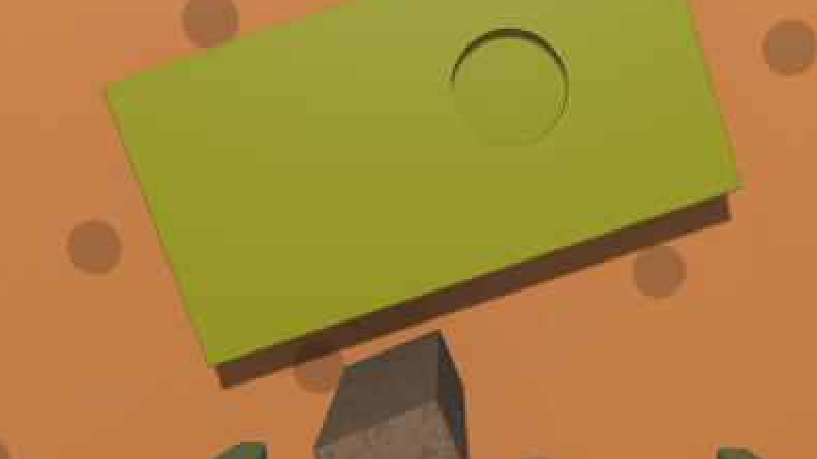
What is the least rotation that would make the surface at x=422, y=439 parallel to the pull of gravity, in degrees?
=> 90°
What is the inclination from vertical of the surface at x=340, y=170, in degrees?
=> 90°
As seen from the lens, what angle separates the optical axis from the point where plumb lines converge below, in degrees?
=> 6°
